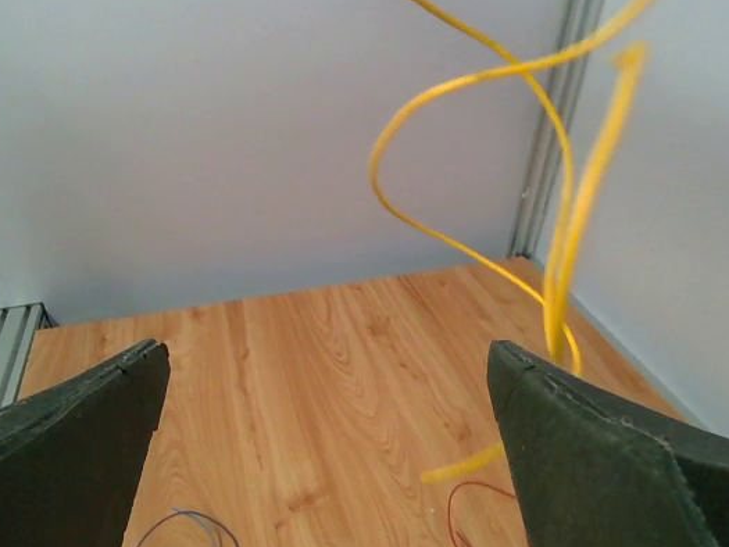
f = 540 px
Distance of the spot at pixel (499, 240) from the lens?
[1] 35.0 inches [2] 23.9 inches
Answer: 1
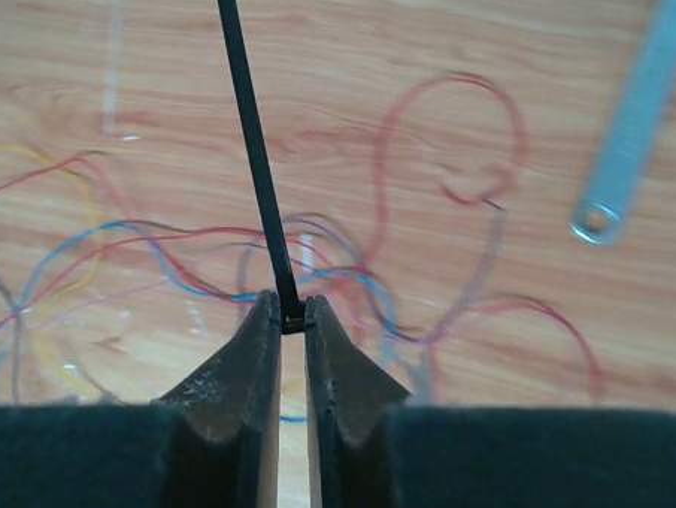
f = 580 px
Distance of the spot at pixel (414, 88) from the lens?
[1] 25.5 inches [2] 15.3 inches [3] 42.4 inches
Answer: 2
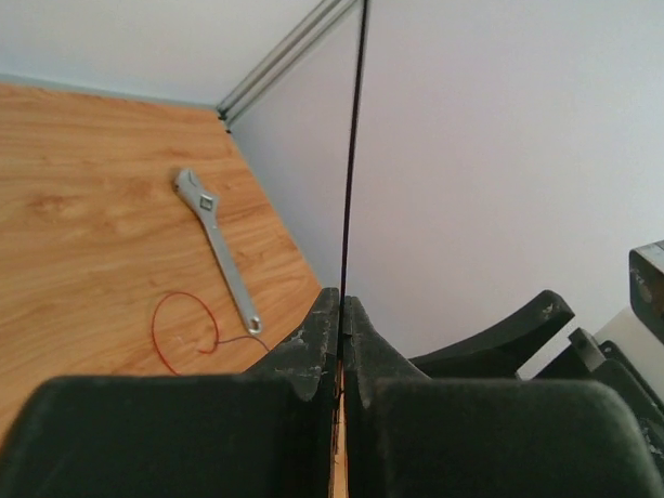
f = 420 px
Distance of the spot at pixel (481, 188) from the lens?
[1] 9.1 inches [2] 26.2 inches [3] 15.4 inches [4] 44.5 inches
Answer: 2
